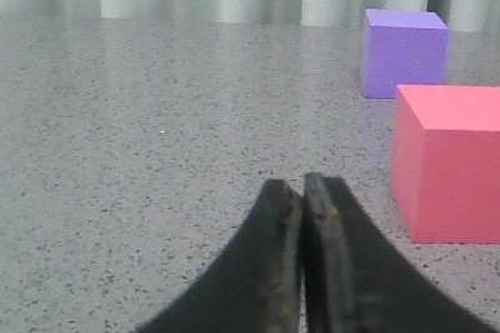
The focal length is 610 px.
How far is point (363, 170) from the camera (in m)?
0.367
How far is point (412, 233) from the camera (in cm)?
29.9
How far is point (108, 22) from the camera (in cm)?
68.3
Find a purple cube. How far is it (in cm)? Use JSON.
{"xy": [405, 42], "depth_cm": 47.3}
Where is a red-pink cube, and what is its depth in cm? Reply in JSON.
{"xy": [470, 150], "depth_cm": 28.3}
